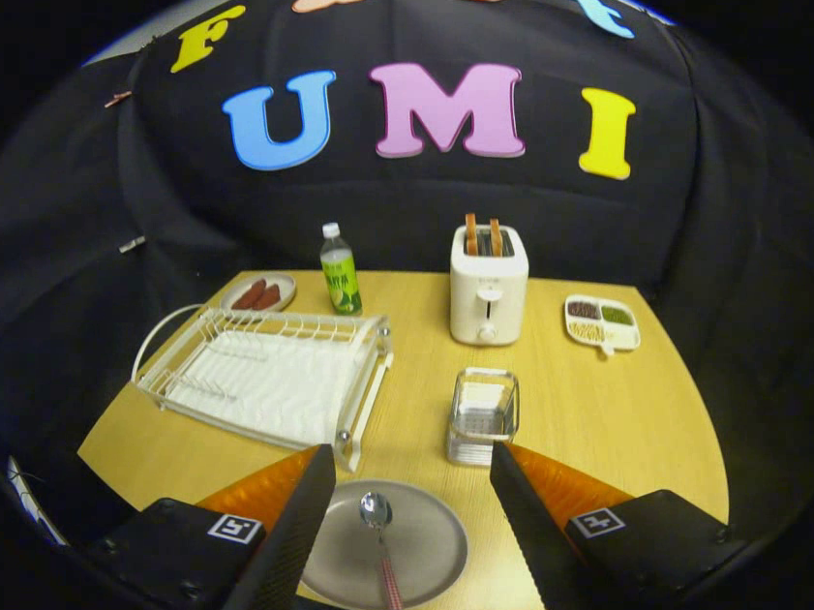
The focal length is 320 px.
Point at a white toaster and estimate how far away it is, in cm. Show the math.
Pixel: (486, 277)
Edge pixels: (450, 285), (527, 285)
Apparent size = 527 - 450 = 77 px
Real size ~ 12.0 cm
Depth = focal length * real size / apparent size = 320 * 12.0 / 77 = 49.9 cm
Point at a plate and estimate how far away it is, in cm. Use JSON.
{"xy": [426, 533], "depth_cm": 27.4}
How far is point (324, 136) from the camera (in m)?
0.611
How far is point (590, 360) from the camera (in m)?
0.489
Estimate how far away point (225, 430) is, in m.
0.405
